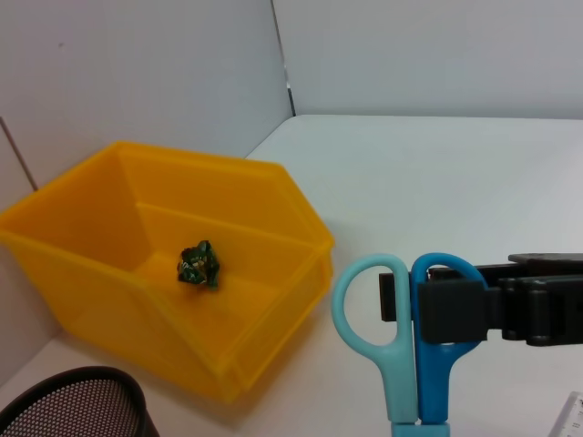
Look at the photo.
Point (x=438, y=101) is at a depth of 665 mm.
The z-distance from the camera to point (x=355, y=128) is 687 mm.
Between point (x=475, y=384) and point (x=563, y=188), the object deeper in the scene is point (x=563, y=188).
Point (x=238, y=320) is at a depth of 444 mm.
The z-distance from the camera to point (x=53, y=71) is 440 mm.
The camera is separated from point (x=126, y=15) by 495 mm.
